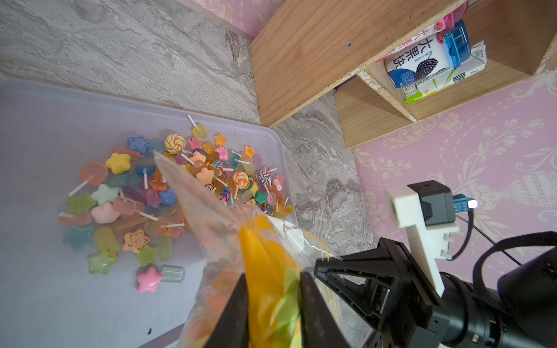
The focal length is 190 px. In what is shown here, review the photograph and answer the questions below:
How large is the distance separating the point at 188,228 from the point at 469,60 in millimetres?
569

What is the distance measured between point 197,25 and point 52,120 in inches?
10.97

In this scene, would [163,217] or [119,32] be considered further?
[119,32]

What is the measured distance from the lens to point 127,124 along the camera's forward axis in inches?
9.57

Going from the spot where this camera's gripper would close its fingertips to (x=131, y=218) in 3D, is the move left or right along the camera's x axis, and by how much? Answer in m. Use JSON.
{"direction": "left", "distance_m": 0.159}

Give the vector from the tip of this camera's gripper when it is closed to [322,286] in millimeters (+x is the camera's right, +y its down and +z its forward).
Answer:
(54, 75, 133)

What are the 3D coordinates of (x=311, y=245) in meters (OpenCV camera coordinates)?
(0.041, 0.080, 0.224)

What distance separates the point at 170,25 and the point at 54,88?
201mm

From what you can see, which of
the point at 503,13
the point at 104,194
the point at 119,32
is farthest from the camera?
the point at 503,13

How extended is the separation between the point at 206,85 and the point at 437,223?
1.201ft

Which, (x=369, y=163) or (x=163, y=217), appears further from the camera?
(x=369, y=163)

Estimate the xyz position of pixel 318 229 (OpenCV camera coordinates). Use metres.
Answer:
(0.099, 0.129, 0.462)

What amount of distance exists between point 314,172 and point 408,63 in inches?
11.11

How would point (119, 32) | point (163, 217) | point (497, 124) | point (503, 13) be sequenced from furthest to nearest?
point (497, 124)
point (503, 13)
point (119, 32)
point (163, 217)

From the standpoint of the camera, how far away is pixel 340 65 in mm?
289

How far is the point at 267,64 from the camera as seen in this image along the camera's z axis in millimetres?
405

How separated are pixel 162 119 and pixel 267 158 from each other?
7.68 inches

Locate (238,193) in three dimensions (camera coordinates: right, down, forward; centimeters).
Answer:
(-6.2, 3.5, 32.1)

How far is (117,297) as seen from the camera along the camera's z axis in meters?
0.199

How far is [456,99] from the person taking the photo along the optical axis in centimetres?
47.9

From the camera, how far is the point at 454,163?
1.887ft

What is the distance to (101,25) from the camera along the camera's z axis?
0.254 meters

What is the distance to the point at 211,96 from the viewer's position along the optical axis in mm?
346

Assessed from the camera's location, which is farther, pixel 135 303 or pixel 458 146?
pixel 458 146

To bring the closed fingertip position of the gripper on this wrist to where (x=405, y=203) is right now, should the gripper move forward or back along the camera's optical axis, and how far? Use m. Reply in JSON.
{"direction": "forward", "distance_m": 0.078}

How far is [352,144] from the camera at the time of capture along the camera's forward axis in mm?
669

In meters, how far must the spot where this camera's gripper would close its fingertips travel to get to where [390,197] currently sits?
0.143
